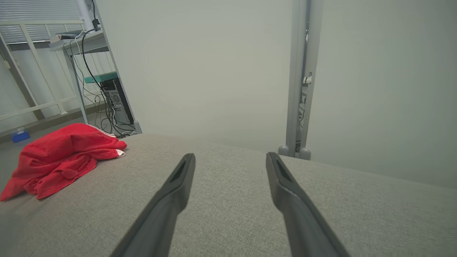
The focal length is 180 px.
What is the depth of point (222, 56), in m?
0.637
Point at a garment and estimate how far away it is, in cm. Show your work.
Location: (61, 157)
Edge pixels: (43, 136), (69, 184)
Apparent size = √((69 − 43)² + (184 − 136)²) = 55 px
True size ≈ 11.7 cm
Distance from the camera = focal length × true size ÷ apparent size = 180 × 11.7 ÷ 55 = 38.3 cm
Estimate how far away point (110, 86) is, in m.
1.599
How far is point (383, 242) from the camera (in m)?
0.193
